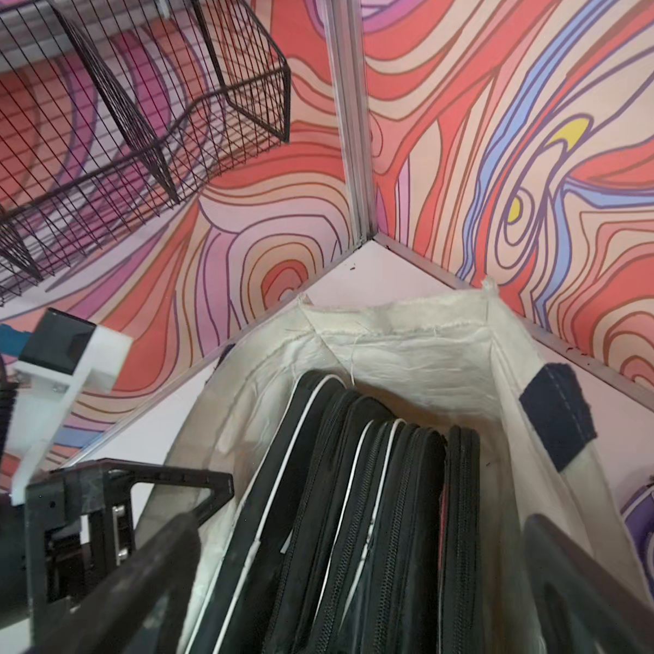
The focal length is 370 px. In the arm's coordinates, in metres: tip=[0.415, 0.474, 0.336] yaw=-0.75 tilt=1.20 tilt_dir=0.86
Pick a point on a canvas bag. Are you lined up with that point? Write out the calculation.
Canvas bag: pixel (442, 355)
Going straight down, the gripper lands at: (383, 614)
Error right in the image ≈ 0.049 m
Error up in the image ≈ 0.138 m
Image right, in the arm's axes = (cos(yaw), sin(yaw)) = (cos(-0.75), sin(-0.75)) = (0.732, -0.682)
Image up, in the arm's axes = (-sin(yaw), cos(yaw)) = (0.682, 0.732)
Move = error right × image right + error up × image up = 0.049 × (0.732, -0.682) + 0.138 × (0.682, 0.732) = (0.130, 0.068) m
Target = tip + move = (0.415, 0.474) + (0.130, 0.068) = (0.545, 0.542) m
Distance to move = √(0.130² + 0.068²) = 0.147 m
Lined up (within 0.02 m)? 0.147 ≥ 0.02, so no
